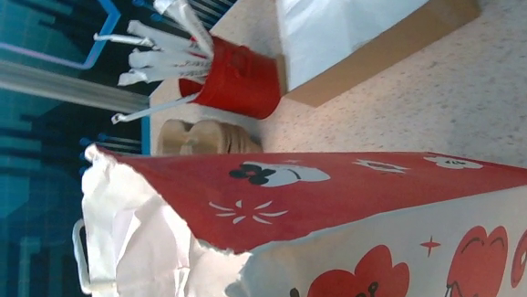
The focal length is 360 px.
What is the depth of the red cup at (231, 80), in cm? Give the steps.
Real size ≈ 8.6 cm
Edge pixels: (222, 110), (243, 47)
Size in pixels = sqrt((243 - 222)^2 + (110 - 47)^2) = 66 px
Distance from the camera = focal length * real size / size in pixels = 360 * 8.6 / 66 = 46.9 cm
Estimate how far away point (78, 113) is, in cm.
85.2
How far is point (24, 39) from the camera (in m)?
0.689
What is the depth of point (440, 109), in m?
0.333
